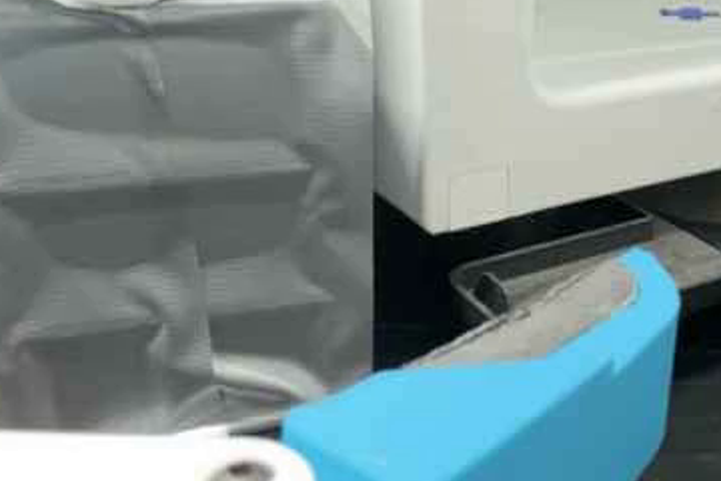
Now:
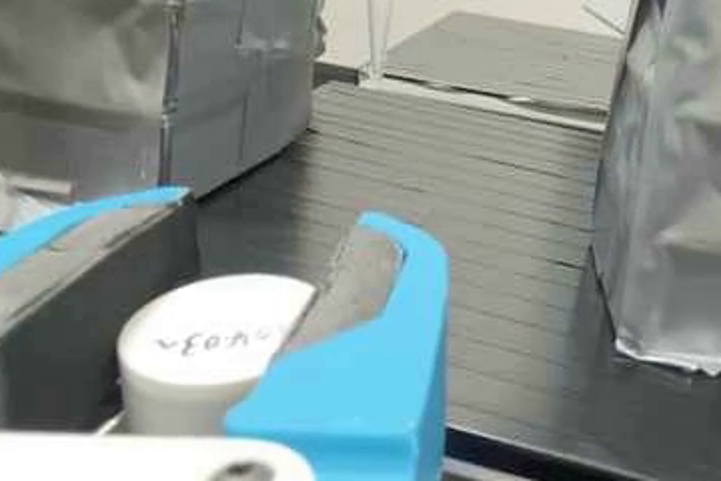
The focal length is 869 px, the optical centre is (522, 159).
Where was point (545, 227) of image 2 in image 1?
hidden
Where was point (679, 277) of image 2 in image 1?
[61, 369]
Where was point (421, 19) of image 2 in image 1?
hidden
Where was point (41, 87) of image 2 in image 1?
out of view
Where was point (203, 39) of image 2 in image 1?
out of view
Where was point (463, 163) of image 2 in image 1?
out of view
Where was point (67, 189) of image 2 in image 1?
out of view
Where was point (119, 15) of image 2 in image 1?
out of view
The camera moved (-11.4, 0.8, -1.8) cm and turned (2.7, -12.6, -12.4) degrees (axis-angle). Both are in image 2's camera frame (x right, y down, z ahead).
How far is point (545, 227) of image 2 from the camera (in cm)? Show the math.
Same point in image 1: hidden, so can't triangulate
Depth by eye ~ 32.7 cm
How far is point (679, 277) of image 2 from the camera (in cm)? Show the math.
Same point in image 1: (61, 369)
Lens distortion: small
Without the rotation = (61, 369) rotated by (-2.7, 12.6, 12.4) degrees = (245, 315)
Disparity in x = 245 - 679 = -434 px
Pixels from centre = 245 - 522 = -277 px
Depth = (focal length * move right - pixels from centre * move ahead) / disparity = (869 * (-11.4) - (-277) * (-1.8)) / (-434) = (-9906.6 - 498.6) / (-434) = -10405.2 / (-434) = 24.0 cm
